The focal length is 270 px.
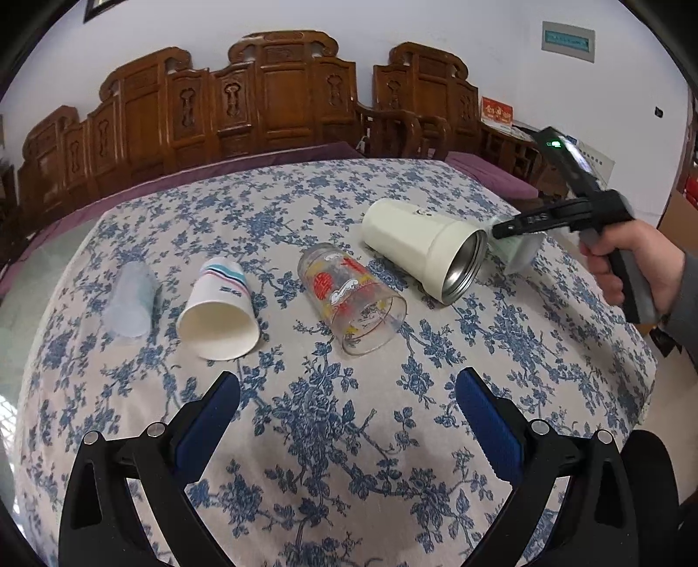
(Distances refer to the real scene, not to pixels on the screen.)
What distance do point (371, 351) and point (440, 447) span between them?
0.350ft

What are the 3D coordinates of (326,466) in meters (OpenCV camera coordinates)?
(-0.017, 0.124, 0.167)

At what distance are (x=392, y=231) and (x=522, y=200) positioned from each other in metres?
1.089

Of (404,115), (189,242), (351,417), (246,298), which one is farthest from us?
(404,115)

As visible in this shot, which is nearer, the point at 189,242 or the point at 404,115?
the point at 189,242

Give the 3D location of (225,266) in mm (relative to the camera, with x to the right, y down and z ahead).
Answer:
(-122, -29, 243)

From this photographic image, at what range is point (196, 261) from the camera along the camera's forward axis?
0.322 metres

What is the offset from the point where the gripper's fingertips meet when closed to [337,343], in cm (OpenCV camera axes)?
(-1.1, 0.9, 11.7)

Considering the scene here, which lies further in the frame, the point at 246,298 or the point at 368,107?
the point at 368,107

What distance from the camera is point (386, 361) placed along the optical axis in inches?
9.30

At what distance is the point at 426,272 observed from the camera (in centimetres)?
25.7

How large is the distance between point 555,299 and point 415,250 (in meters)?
0.246

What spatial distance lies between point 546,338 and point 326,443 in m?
0.277

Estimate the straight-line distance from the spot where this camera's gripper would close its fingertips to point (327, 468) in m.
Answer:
0.098

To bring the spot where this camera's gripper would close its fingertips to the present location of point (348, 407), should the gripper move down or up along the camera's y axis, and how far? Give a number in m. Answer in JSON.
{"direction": "down", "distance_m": 0.055}

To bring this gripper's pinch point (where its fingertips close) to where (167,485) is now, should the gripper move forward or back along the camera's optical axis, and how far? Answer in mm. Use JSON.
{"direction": "back", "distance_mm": 87}

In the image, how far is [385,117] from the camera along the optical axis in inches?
32.35

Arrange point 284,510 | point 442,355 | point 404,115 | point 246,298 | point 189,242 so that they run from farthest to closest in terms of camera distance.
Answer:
point 404,115 > point 189,242 > point 442,355 > point 246,298 > point 284,510

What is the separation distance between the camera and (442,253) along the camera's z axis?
23.9cm

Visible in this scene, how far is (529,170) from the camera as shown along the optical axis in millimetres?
1060

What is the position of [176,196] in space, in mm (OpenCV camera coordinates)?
(-388, -226, 484)

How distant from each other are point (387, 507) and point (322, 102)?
4.629ft

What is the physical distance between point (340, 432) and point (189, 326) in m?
0.149

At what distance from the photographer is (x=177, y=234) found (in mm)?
369

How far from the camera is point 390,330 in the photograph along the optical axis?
25.5cm

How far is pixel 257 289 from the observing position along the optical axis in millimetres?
292

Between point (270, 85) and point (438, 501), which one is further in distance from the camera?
point (270, 85)
